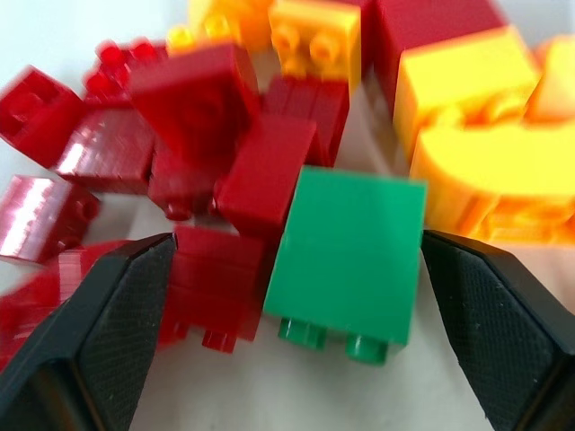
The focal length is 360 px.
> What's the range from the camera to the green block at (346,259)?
roughly 81 mm
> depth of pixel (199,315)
roughly 91 mm
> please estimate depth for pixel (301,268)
roughly 83 mm
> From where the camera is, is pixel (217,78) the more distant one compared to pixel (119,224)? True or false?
false
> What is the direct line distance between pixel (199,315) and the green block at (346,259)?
roughly 40 mm
